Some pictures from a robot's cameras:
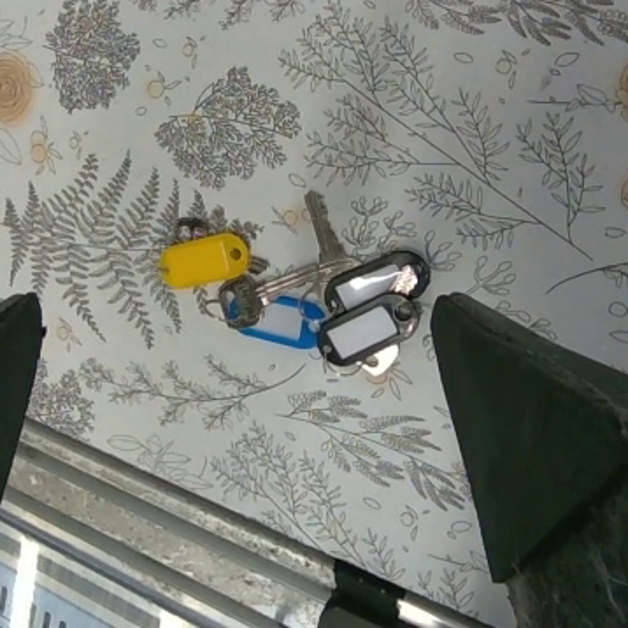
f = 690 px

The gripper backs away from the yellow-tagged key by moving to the right.
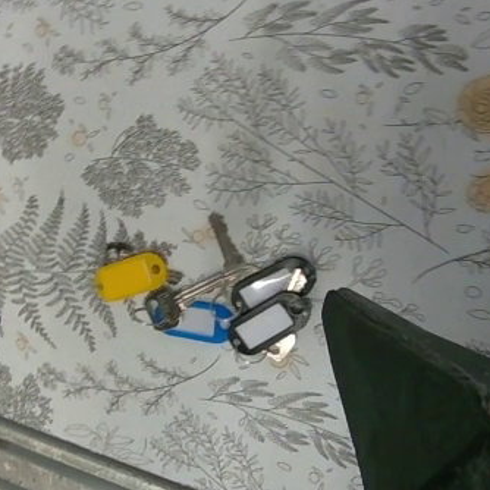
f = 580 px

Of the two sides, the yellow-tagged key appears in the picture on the left.
